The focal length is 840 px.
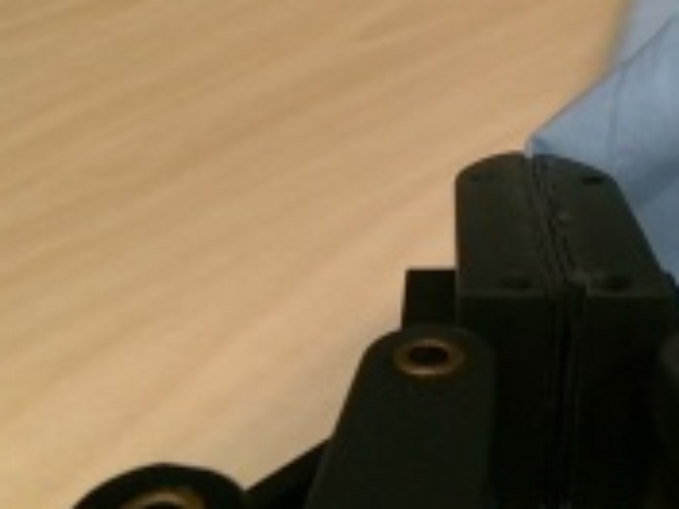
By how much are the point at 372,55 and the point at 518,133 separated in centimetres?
5.1

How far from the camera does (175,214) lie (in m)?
0.225

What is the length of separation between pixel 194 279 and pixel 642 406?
0.148 meters

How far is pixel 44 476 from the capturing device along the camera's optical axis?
19.5 centimetres

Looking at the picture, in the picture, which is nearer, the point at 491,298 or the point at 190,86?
the point at 491,298

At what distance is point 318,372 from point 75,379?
0.056m

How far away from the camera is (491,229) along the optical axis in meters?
0.096

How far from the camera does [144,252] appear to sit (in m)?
0.220

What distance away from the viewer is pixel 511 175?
12.3 cm

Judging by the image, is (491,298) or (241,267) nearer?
(491,298)

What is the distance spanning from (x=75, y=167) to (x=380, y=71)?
8.7 centimetres

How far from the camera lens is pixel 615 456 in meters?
0.083

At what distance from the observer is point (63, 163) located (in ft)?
0.783

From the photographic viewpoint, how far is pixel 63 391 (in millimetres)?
204

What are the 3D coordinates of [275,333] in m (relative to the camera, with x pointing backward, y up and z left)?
(-0.203, -0.018, 0.014)

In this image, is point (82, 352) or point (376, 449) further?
point (82, 352)

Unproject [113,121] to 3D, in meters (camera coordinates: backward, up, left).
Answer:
(-0.244, 0.038, 0.062)

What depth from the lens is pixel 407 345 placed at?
0.257ft

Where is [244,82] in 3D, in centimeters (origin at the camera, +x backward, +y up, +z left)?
(-24.5, 5.0, 2.6)

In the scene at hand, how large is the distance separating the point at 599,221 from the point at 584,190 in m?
0.018
